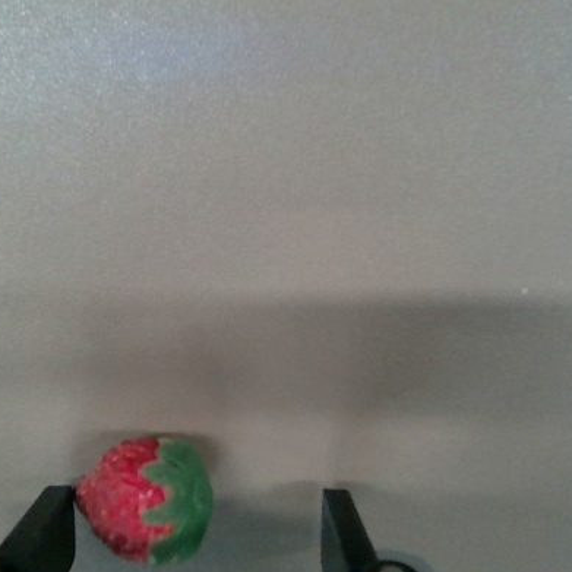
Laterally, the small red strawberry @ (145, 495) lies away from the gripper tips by 1.2 centimeters left.
